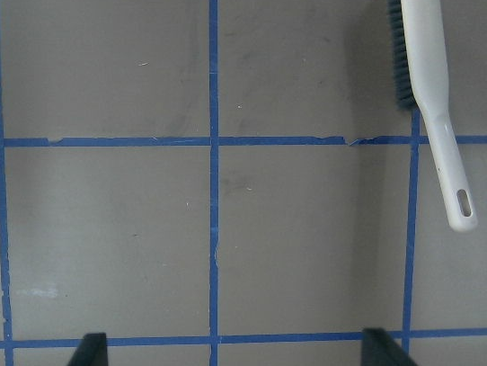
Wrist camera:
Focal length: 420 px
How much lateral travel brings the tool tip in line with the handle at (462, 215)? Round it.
Right: 24 cm

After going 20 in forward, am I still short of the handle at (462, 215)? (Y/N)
N

